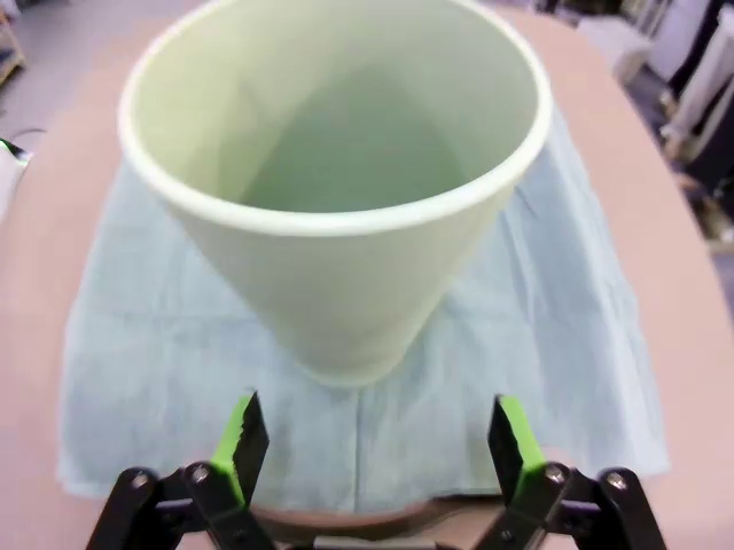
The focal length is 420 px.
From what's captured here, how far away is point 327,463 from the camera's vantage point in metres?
0.18

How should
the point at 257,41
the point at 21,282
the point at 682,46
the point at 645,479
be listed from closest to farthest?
the point at 257,41 → the point at 645,479 → the point at 21,282 → the point at 682,46

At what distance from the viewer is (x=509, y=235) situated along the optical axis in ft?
0.79

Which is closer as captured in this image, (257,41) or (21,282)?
(257,41)

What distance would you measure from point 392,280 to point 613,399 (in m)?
0.17

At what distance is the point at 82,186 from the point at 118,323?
0.501 ft

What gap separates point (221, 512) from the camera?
78mm

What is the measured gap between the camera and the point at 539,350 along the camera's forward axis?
208mm

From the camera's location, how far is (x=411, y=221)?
0.182 feet

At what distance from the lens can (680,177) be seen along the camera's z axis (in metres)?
1.47

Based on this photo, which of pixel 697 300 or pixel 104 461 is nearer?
pixel 104 461

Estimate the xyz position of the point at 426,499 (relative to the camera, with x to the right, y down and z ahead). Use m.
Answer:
(0.026, 0.096, 0.170)

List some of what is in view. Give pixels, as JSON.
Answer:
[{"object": "cup", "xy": [334, 206]}]

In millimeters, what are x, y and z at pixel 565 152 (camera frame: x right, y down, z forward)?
(153, -104, 286)

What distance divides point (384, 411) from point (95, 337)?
16.1 centimetres

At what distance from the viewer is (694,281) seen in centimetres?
24.4

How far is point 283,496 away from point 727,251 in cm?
210.4

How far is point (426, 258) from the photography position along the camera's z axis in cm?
7.2
